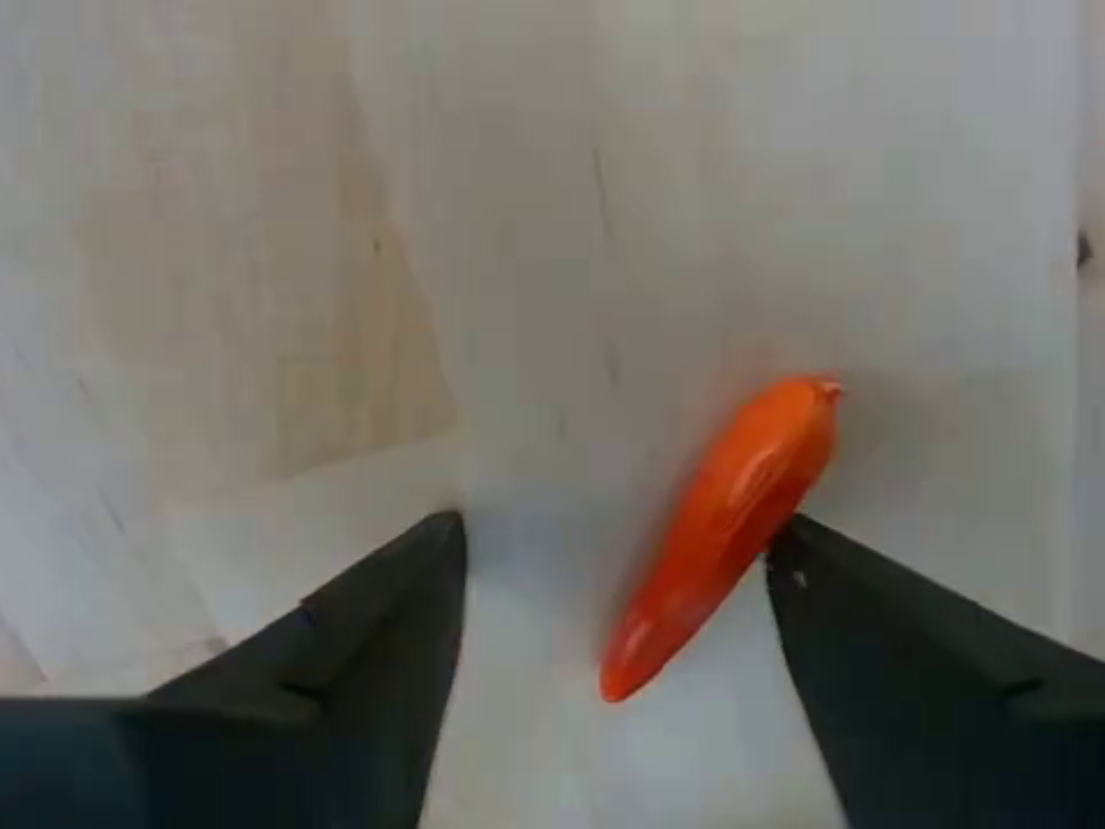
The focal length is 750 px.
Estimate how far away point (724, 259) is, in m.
0.094
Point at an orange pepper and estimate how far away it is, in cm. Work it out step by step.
Position in the image: (721, 530)
Endpoints: (601, 697), (821, 376)
Size in pixels = sqrt((821 - 601)^2 + (697 - 376)^2) = 389 px
Real size: about 5.6 cm
Distance from the camera = focal length * real size / size in pixels = 750 * 5.6 / 389 = 10.8 cm
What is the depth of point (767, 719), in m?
0.122
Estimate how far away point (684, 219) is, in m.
0.091
